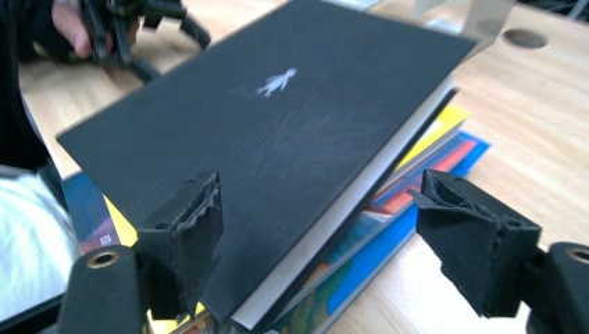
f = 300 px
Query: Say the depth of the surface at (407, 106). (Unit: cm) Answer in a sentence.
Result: The camera is 17.0 cm from the surface at (407, 106).
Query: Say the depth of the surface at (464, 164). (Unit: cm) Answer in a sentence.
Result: The camera is 21.9 cm from the surface at (464, 164).
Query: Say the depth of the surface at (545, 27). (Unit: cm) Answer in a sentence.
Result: The camera is 39.6 cm from the surface at (545, 27).
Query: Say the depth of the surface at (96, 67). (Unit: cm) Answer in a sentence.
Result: The camera is 38.5 cm from the surface at (96, 67).
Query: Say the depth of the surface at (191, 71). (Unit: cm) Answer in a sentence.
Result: The camera is 21.7 cm from the surface at (191, 71).
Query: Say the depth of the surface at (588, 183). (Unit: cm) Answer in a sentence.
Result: The camera is 24.6 cm from the surface at (588, 183).
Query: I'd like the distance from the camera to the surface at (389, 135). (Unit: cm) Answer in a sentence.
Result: I'd say 15.9 cm.
